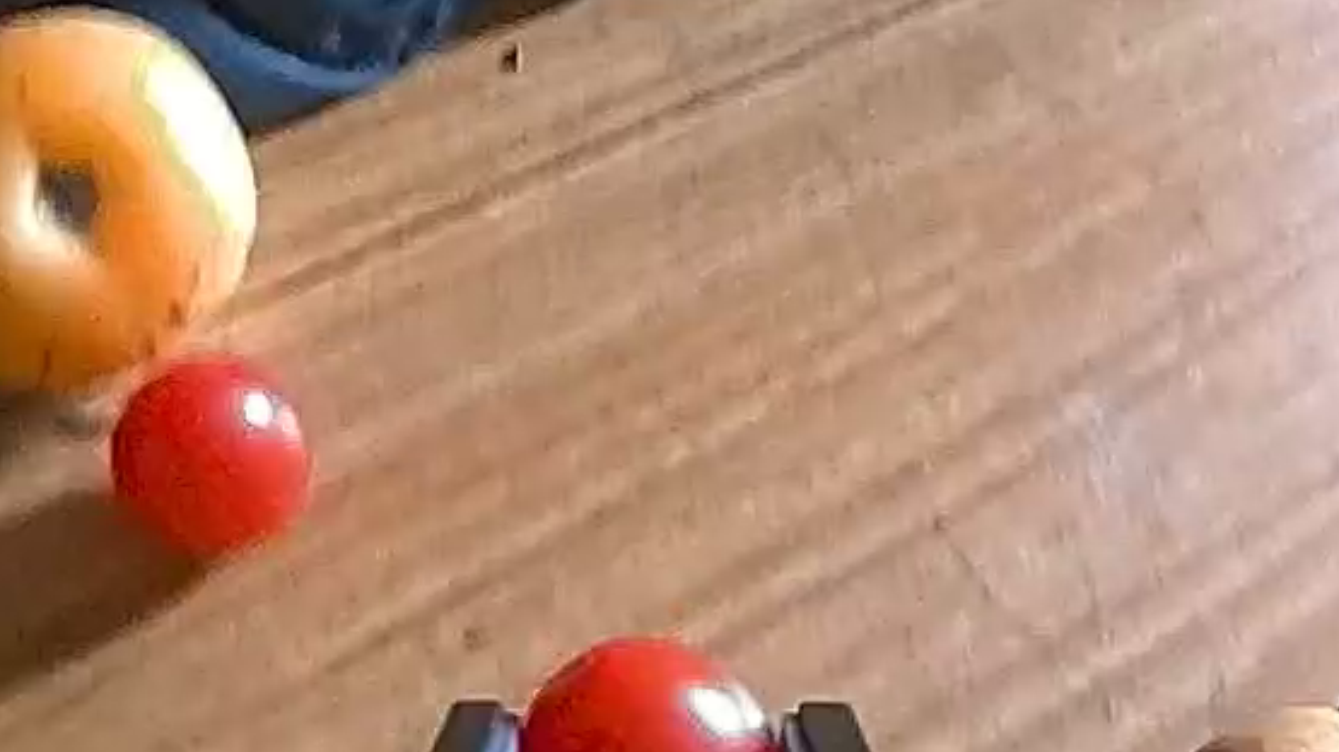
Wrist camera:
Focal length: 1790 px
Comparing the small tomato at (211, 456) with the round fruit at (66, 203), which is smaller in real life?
the small tomato
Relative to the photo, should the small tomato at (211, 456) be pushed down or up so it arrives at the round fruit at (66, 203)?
up
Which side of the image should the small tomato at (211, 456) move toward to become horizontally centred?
right
